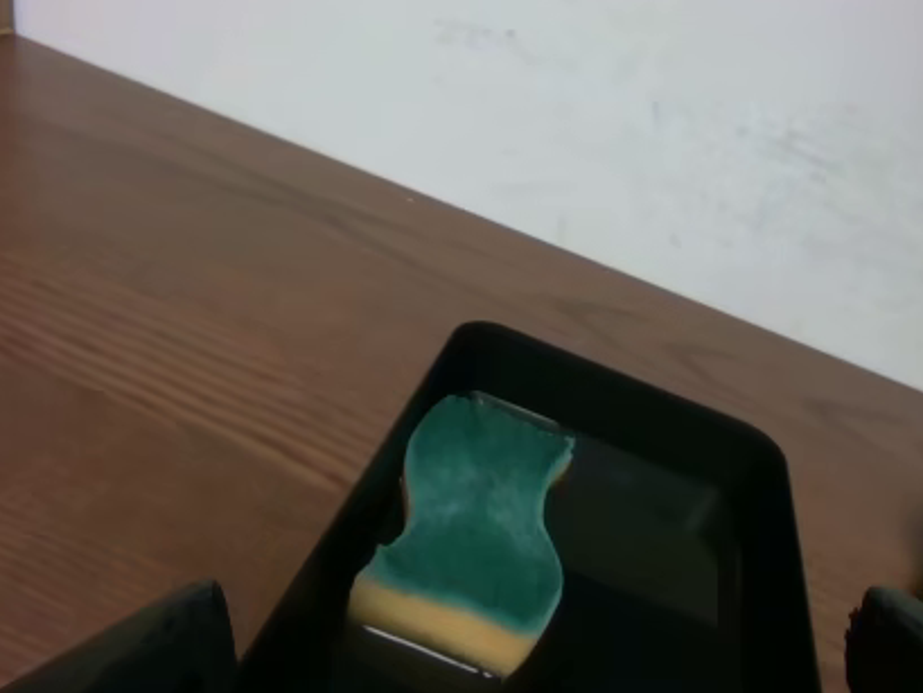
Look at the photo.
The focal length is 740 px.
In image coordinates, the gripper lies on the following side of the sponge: right.
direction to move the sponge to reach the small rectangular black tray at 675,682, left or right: right
